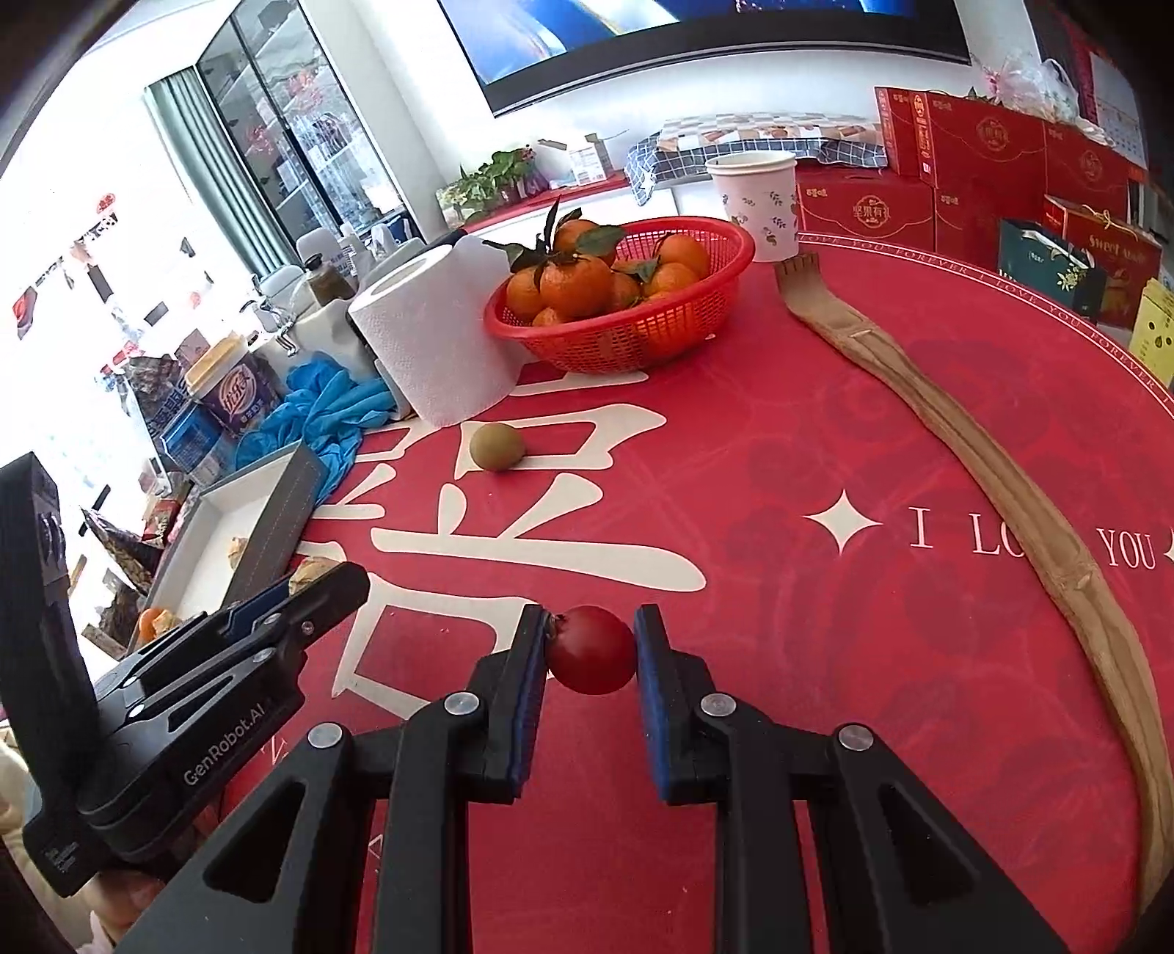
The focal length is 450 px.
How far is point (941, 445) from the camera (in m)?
0.15
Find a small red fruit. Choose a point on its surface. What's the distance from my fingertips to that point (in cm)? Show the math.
Where the fingertips would meet: pixel (595, 626), depth ≈ 12.9 cm
Small red fruit: pixel (591, 650), depth ≈ 10.6 cm
Ahead = object depth - fingertip depth = 10.6 - 12.9 = -2.3 cm
Right of the fingertips ≈ -0.1 cm
Down from the fingertips ≈ 0.0 cm
Distance = √(ahead² + right² + down²) = √((-2.3)² + (-0.1)² + 0.0²) = 2.3 cm
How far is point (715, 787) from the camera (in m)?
0.06
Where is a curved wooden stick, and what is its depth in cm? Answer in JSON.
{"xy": [976, 470], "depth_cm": 13.1}
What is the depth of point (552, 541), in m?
0.19
